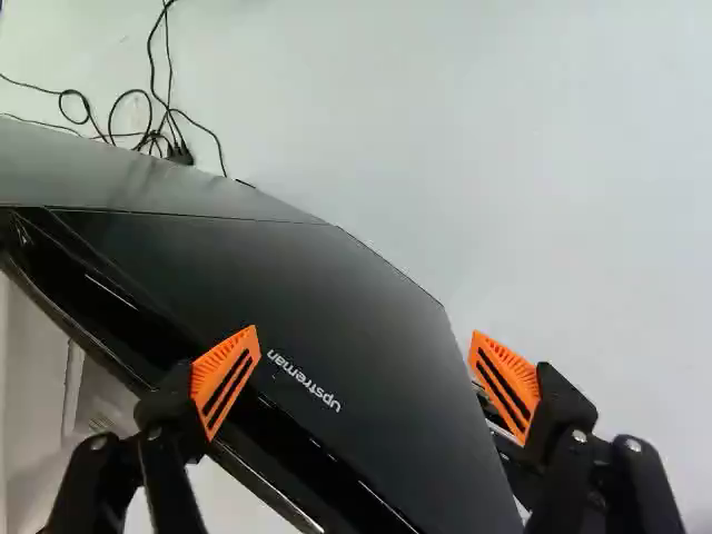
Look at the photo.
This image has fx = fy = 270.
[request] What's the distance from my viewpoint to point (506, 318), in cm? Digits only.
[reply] 88.5
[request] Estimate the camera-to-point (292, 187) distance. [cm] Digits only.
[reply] 94.7
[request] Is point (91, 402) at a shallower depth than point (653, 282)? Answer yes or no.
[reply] yes
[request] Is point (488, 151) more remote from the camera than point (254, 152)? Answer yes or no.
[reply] no
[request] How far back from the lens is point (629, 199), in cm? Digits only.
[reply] 75.9
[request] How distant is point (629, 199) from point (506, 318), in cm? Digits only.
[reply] 48.7
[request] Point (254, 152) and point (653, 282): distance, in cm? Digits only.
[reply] 136.2
